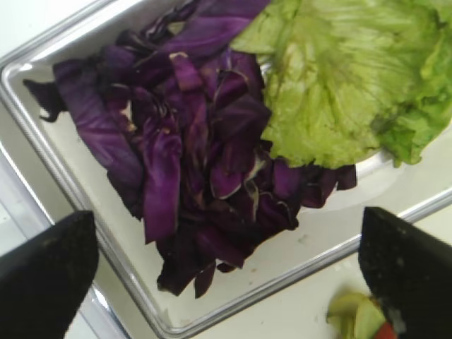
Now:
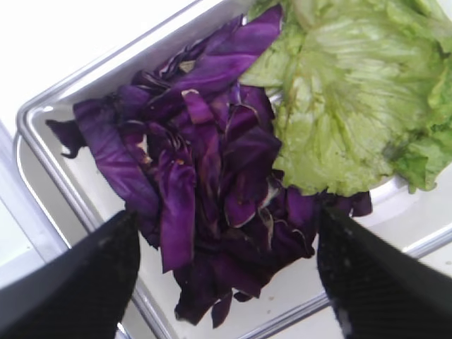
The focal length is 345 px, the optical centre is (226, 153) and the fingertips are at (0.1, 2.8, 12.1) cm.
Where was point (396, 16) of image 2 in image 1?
out of view
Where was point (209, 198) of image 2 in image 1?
[195, 168]
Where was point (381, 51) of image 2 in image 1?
[376, 20]
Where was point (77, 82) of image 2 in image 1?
[57, 39]
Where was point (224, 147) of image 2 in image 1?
[212, 116]
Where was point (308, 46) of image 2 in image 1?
[303, 11]
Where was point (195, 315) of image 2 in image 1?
[178, 285]
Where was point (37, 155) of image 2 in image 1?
[13, 116]
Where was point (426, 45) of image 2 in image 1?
[423, 14]
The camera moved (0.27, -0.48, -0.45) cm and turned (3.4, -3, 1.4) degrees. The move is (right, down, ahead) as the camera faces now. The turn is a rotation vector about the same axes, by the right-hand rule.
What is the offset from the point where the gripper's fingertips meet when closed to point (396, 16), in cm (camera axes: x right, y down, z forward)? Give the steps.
Same point in image 1: out of view, so can't triangulate
Depth by eye ~ 14.7 cm
Right of the camera = (x - centre x) * depth / focal length = (396 - 226) * 14.7 / 345 = 7.2 cm
Down from the camera = (y - centre y) * depth / focal length = (16 - 153) * 14.7 / 345 = -5.8 cm
Offset = (right, down, depth) - fingertips = (7.2, -5.8, 14.7) - (0.1, 2.8, 12.1) = (7.1, -8.6, 2.6) cm
Between the fingers? no
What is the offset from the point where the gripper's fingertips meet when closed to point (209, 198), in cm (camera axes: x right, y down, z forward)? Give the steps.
Same point in image 1: (195, 168)
Lens distortion: small, but the shift is too small to rely on once the turn is undone
Depth by eye ~ 16.4 cm
Right of the camera = (x - centre x) * depth / focal length = (209 - 226) * 16.4 / 345 = -0.8 cm
Down from the camera = (y - centre y) * depth / focal length = (198 - 153) * 16.4 / 345 = 2.1 cm
Offset = (right, down, depth) - fingertips = (-0.8, 2.1, 16.4) - (0.1, 2.8, 12.1) = (-0.9, -0.7, 4.3) cm
Between the fingers? no
